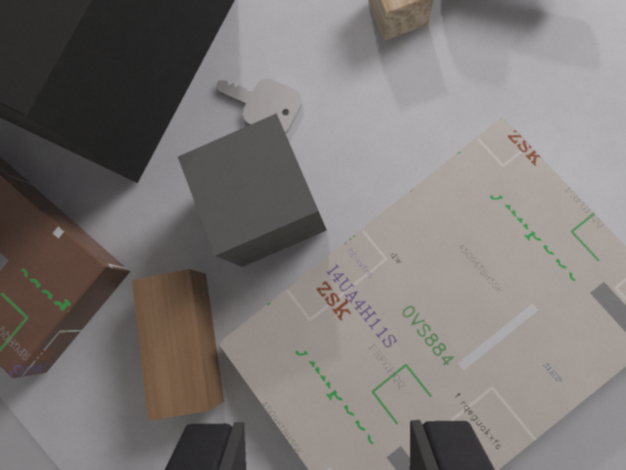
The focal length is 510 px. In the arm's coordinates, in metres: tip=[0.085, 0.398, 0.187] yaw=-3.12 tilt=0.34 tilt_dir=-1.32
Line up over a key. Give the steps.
Key: at (265, 101)
Where the gripper would land: (350, 379)
Error right in the image ≈ -0.042 m
Error up in the image ≈ 0.144 m
Image right, in the arm's axes = (cos(yaw), sin(yaw)) = (cos(-3.12), sin(-3.12)) = (-1.000, -0.022)
Image up, in the arm's axes = (-sin(yaw), cos(yaw)) = (0.022, -1.000)
Move = error right × image right + error up × image up = -0.042 × (-1.000, -0.022) + 0.144 × (0.022, -1.000) = (0.045, -0.143) m
New position = tip + move = (0.085, 0.398) + (0.045, -0.143) = (0.130, 0.255) m
Length of the move = √(0.045² + (-0.143)²) = 0.150 m
Already lined up (within 0.02 m)? 0.150 ≥ 0.02, so no
